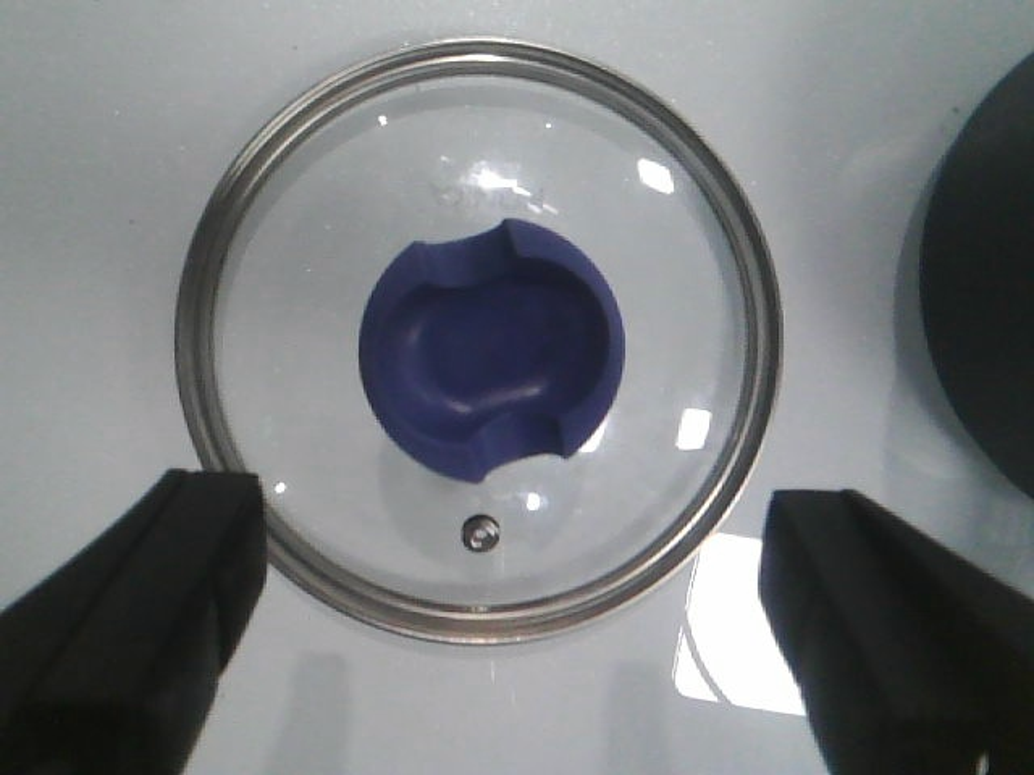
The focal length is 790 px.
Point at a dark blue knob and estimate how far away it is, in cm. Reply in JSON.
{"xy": [493, 335], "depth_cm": 19.1}
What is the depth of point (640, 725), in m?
0.243
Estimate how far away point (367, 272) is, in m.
0.236
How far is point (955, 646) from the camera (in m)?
0.076
